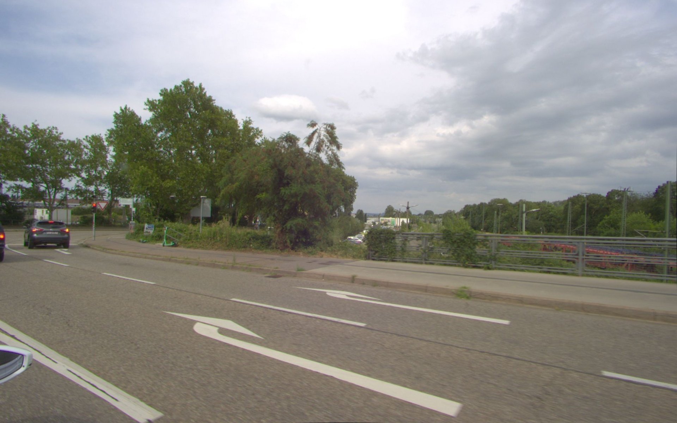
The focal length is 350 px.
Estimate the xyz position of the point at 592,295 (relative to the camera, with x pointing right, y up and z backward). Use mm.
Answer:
(5199, -1527, -7105)

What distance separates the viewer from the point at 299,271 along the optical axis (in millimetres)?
10373

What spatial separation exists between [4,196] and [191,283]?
56.7 meters

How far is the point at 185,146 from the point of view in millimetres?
46476

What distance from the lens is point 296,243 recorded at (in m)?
16.9

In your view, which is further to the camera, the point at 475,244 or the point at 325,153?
the point at 325,153

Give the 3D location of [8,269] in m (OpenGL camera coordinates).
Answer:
(-10.09, -1.52, -10.58)

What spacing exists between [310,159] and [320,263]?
5397 mm

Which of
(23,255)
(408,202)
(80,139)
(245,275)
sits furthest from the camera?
(80,139)

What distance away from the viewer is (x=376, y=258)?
42.2ft

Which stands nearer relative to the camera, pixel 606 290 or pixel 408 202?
pixel 606 290

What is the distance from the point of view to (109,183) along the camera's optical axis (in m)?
68.2

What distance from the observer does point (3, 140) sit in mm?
45264

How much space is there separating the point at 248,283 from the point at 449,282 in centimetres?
513

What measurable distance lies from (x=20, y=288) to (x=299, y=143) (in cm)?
942

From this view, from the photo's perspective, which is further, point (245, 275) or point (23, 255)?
point (23, 255)

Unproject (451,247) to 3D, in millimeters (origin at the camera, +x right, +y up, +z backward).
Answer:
(3663, -943, -11245)

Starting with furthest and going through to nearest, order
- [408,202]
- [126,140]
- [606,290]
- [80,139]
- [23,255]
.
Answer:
1. [80,139]
2. [126,140]
3. [408,202]
4. [23,255]
5. [606,290]

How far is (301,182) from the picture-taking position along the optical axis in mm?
14024

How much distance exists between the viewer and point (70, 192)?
190 feet

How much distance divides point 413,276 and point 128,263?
10611 millimetres

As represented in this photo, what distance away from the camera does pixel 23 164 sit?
4764cm

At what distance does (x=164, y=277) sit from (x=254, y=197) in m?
7.97
